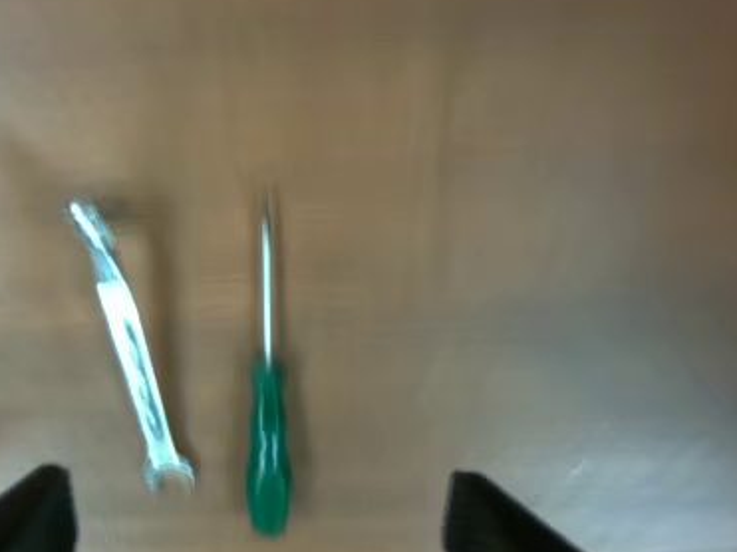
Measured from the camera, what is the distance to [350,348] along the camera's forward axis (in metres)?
0.27

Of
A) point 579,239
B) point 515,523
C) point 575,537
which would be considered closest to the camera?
point 515,523

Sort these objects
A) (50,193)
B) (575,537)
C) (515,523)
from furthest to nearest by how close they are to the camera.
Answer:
(575,537) → (50,193) → (515,523)

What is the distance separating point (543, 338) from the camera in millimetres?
283

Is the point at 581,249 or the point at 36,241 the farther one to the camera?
the point at 581,249

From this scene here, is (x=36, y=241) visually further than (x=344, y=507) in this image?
No

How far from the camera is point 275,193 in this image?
0.836 ft

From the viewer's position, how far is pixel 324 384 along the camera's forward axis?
27.1cm

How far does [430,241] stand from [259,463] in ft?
0.37

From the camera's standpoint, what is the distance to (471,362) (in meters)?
0.28

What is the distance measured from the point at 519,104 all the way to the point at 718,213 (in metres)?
0.09

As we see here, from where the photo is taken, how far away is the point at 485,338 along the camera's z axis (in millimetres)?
279

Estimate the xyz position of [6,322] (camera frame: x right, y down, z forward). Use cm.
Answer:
(-14.8, 1.9, 24.4)

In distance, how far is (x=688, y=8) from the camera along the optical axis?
0.27m

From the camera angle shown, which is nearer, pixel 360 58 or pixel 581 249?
pixel 360 58

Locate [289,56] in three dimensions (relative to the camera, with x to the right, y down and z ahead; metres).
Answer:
(-0.031, -0.085, 0.247)

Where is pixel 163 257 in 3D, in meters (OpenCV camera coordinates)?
(-0.083, -0.008, 0.251)

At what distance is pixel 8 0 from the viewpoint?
8.87 inches

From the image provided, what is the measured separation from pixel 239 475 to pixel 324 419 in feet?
0.14

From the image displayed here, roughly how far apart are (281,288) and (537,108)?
12.4 centimetres

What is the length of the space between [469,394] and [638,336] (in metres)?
0.07

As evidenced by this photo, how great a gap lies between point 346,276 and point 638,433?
14.3 cm

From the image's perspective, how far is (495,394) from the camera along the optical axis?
28.4 cm
